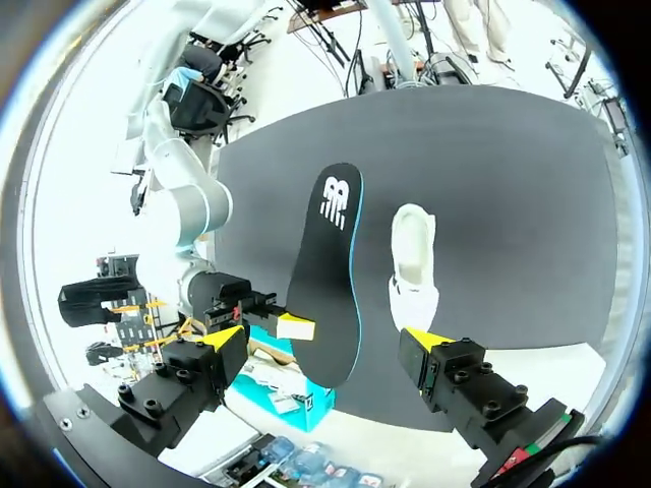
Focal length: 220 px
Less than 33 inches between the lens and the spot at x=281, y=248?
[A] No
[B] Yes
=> [B]
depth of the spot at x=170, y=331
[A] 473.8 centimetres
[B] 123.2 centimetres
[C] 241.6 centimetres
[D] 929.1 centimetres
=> [C]
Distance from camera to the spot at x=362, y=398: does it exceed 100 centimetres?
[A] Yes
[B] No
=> [B]
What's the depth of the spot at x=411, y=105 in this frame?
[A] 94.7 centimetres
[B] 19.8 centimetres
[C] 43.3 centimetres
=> [C]
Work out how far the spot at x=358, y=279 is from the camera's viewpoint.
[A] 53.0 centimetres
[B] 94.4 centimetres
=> [A]
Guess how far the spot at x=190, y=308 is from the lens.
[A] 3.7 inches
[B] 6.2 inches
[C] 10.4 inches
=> [C]
